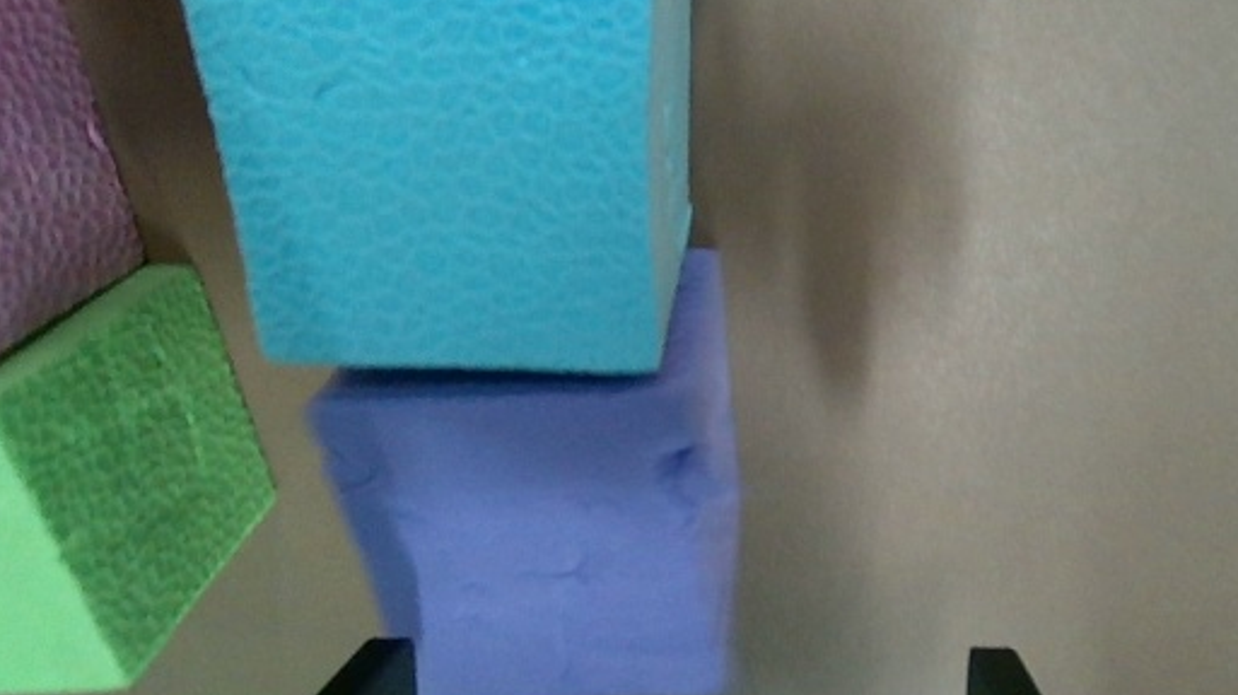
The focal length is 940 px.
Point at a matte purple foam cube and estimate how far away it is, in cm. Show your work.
Position in the image: (541, 534)
Edge pixels: (376, 592), (737, 461)
Size in the image = √((737 - 376)² + (592 - 461)²) = 384 px
Actual size ≈ 6.2 cm
Distance = focal length × actual size / size in the image = 940 × 6.2 / 384 = 15.2 cm
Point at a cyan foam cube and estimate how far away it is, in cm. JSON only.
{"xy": [435, 153], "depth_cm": 12.0}
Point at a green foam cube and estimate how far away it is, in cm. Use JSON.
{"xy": [95, 488], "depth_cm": 16.2}
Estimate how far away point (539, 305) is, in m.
0.129
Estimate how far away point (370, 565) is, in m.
0.148
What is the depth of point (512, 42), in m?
0.114
